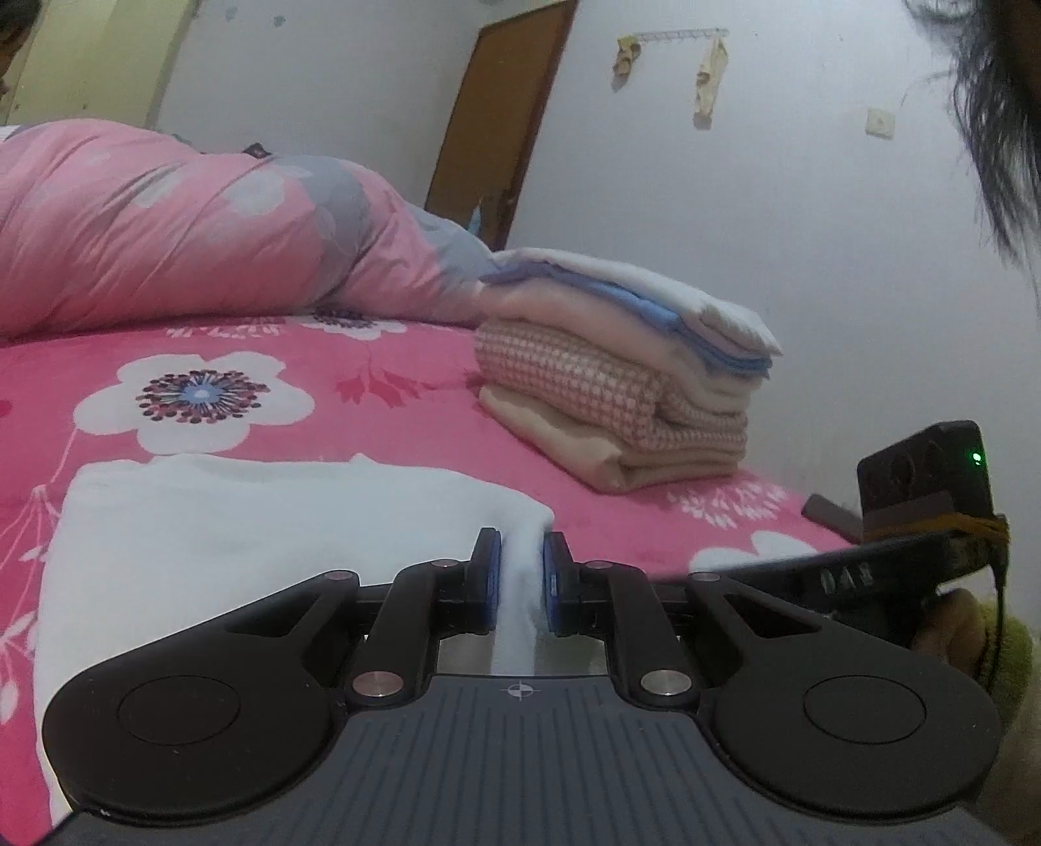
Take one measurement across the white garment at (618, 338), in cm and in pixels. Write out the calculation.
Physical size ~ 31.9 cm
Endpoints: (490, 284), (751, 395)
Size in pixels = sqrt((751 - 490)**2 + (395 - 284)**2) = 284 px
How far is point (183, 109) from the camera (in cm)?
146.2
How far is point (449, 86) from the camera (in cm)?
224.0
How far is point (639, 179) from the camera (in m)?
1.485
